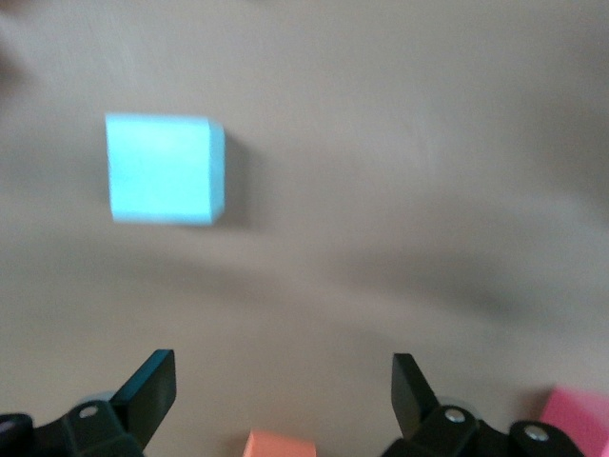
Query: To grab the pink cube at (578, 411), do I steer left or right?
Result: right
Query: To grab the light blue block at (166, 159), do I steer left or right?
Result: left
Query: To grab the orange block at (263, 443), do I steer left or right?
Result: left
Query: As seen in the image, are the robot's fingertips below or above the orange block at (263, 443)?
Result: above
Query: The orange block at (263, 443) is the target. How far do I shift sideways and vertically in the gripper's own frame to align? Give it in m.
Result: left: 0.029 meters, down: 0.134 meters
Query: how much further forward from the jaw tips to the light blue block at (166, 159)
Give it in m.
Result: 0.060 meters
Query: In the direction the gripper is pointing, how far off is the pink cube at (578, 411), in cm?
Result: 13.9 centimeters
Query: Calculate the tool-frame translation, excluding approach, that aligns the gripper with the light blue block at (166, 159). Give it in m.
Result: left: 0.073 meters, up: 0.100 meters
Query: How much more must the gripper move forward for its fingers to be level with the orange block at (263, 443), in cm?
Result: 14.3 centimeters
